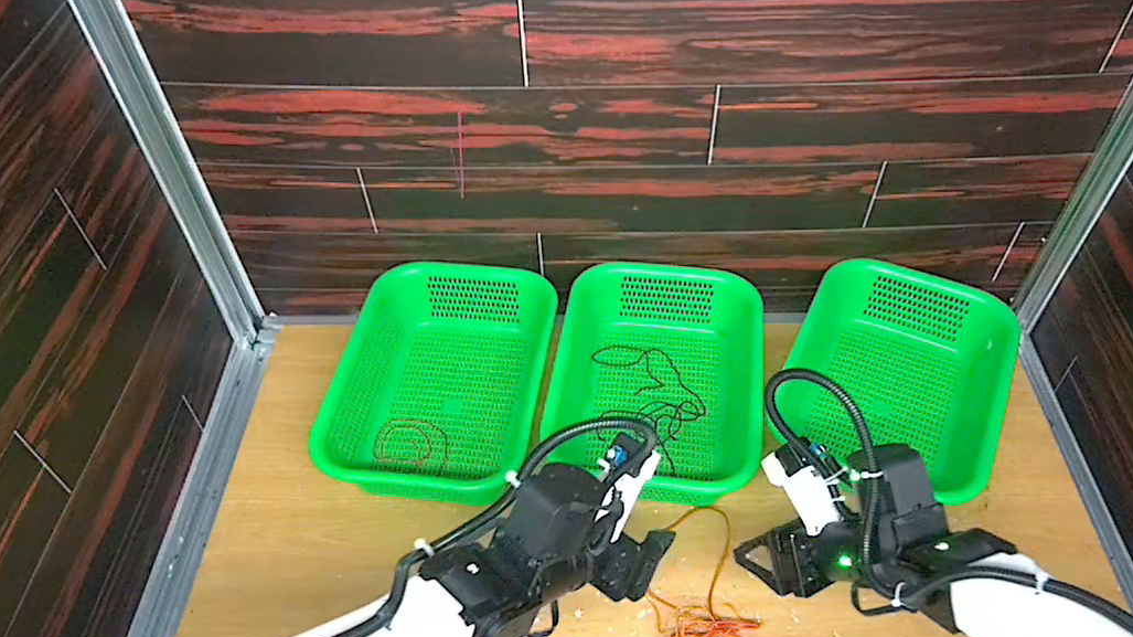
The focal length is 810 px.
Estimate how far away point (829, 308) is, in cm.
113.6
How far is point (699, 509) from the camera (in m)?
0.999
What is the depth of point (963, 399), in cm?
111.6
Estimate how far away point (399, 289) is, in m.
1.161
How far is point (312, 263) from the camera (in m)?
1.184
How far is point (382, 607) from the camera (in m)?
0.537
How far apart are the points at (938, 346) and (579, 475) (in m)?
0.740
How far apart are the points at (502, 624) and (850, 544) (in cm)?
34.4
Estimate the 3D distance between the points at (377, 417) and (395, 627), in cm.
59.0
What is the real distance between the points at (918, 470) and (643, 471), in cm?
23.6
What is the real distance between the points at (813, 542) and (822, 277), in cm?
48.9
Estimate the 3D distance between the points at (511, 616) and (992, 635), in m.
0.356
